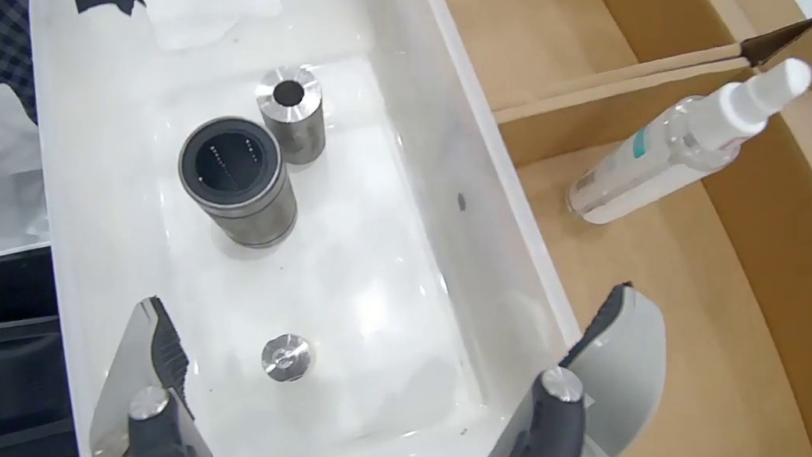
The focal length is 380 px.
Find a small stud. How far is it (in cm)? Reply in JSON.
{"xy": [287, 358], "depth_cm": 19.0}
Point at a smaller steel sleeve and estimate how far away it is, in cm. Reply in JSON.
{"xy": [291, 116], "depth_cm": 21.3}
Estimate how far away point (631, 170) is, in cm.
20.0
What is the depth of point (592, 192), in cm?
23.3
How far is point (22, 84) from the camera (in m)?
0.478
